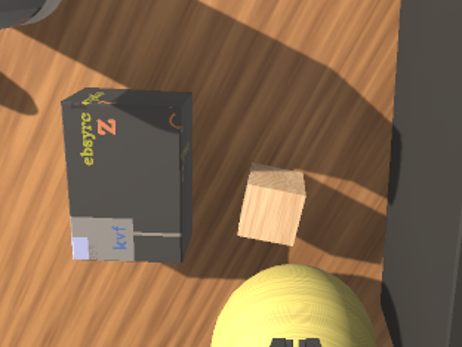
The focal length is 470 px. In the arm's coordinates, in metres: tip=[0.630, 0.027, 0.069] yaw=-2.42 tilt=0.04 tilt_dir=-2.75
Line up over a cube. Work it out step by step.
Cube: pixel (271, 205)
Going straight down, the gripper lands at: (286, 151)
Offset right in the picture ≈ -0.007 m
Offset up in the picture ≈ -0.015 m
Picture right, in the arm's axes = (cos(yaw), sin(yaw)) = (cos(-2.42), sin(-2.42)) = (-0.751, -0.661)
Picture up, in the arm's axes = (-sin(yaw), cos(yaw)) = (0.661, -0.751)
Move = offset right × picture right + offset up × picture up = -0.007 × (-0.751, -0.661) + (-0.015) × (0.661, -0.751) = (-0.005, 0.016) m
Target = tip + move = (0.630, 0.027) + (-0.005, 0.016) = (0.625, 0.043) m
Distance to move = √((-0.005)² + 0.016²) = 0.017 m
Lined up before moving (within 0.02 m)? 0.017 < 0.02, so yes
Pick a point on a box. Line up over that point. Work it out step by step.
Box: pixel (129, 174)
Going straight down, the gripper lands at: (286, 151)
Offset right in the picture ≈ -0.066 m
Offset up in the picture ≈ 0.001 m
Picture right, in the arm's axes = (cos(yaw), sin(yaw)) = (cos(-2.42), sin(-2.42)) = (-0.751, -0.661)
Picture up, in the arm's axes = (-sin(yaw), cos(yaw)) = (0.661, -0.751)
Move = offset right × picture right + offset up × picture up = -0.066 × (-0.751, -0.661) + 0.001 × (0.661, -0.751) = (0.050, 0.043) m
Target = tip + move = (0.630, 0.027) + (0.050, 0.043) = (0.680, 0.070) m
Distance to move = √(0.050² + 0.043²) = 0.066 m
Lined up before moving (within 0.02 m)? 0.066 ≥ 0.02, so no
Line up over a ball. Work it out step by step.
Ball: pixel (295, 316)
Going straight down, the gripper lands at: (286, 151)
Offset right in the picture ≈ 0.002 m
Offset up in the picture ≈ -0.049 m
Picture right, in the arm's axes = (cos(yaw), sin(yaw)) = (cos(-2.42), sin(-2.42)) = (-0.751, -0.661)
Picture up, in the arm's axes = (-sin(yaw), cos(yaw)) = (0.661, -0.751)
Move = offset right × picture right + offset up × picture up = 0.002 × (-0.751, -0.661) + (-0.049) × (0.661, -0.751) = (-0.034, 0.035) m
Target = tip + move = (0.630, 0.027) + (-0.034, 0.035) = (0.596, 0.062) m
Distance to move = √((-0.034)² + 0.035²) = 0.049 m
Lined up before moving (within 0.02 m)? 0.049 ≥ 0.02, so no
